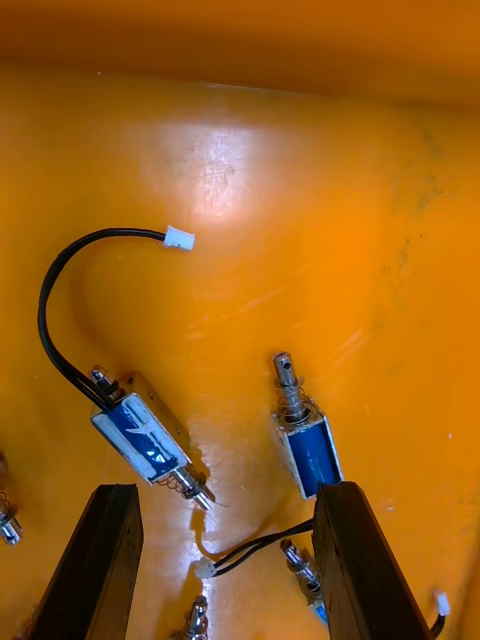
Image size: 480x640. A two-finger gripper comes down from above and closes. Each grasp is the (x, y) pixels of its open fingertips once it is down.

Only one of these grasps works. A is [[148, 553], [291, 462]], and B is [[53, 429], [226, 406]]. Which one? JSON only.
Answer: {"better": "B", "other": "slips"}

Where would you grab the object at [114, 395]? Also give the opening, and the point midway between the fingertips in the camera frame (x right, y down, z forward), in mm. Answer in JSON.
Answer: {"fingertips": [[78, 441], [183, 372]], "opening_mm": 39, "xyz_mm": [-30, 30, 120]}

